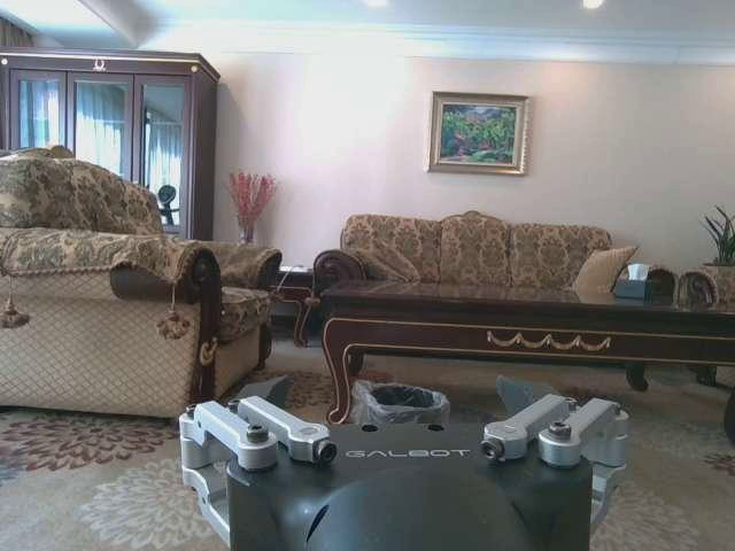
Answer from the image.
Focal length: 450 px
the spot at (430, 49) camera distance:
363 centimeters
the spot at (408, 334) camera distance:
166 centimeters
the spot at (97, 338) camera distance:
153 centimeters
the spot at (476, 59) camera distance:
362 centimeters
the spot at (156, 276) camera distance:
137 centimeters
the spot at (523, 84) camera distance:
362 centimeters
